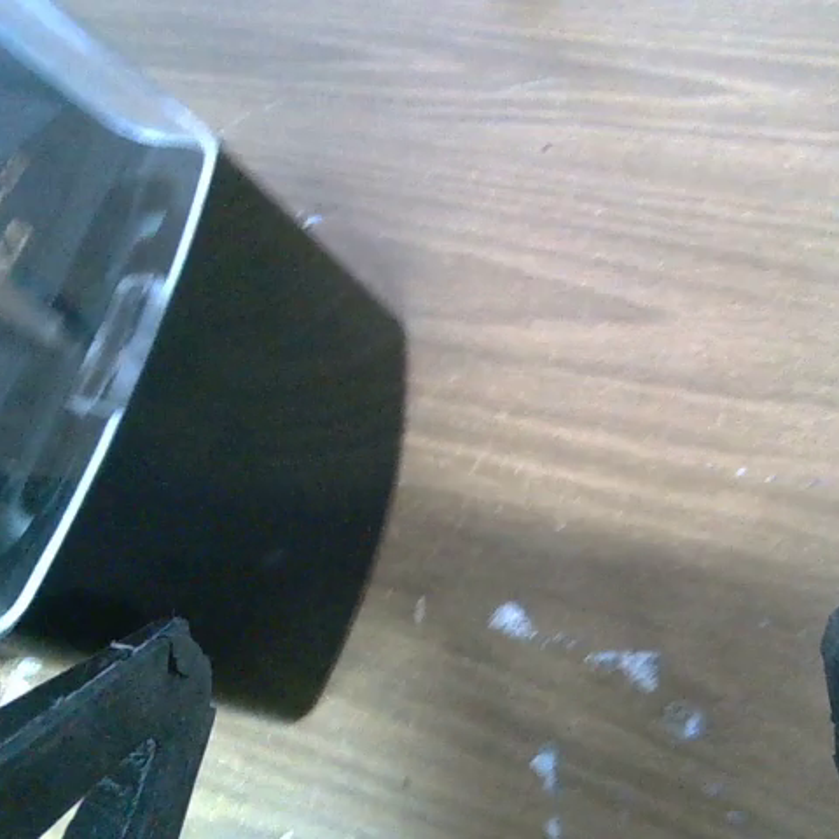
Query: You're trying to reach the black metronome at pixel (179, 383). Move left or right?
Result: Left.
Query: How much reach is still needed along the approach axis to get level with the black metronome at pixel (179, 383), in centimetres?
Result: About 2 centimetres.
